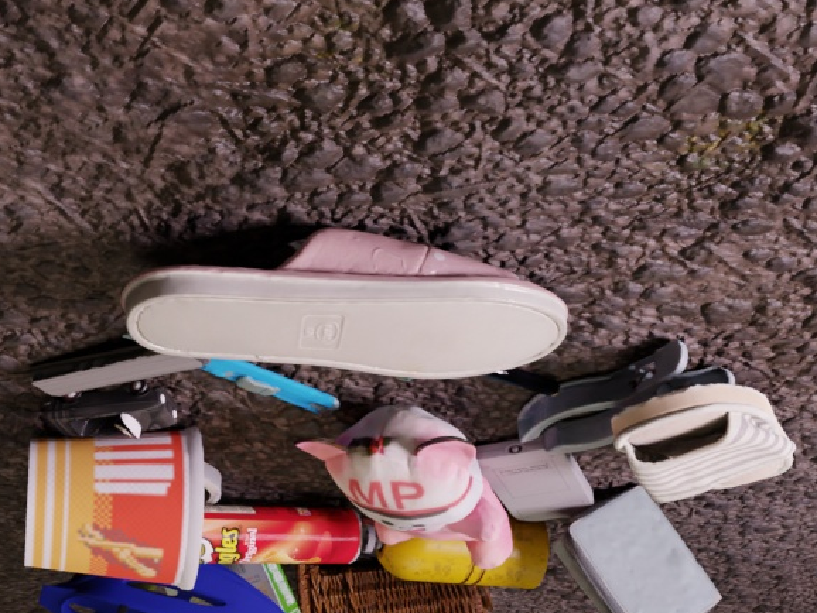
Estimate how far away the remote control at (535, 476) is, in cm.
110.3
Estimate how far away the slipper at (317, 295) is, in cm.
78.6
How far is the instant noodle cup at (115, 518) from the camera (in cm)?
97.2
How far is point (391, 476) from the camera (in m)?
0.968
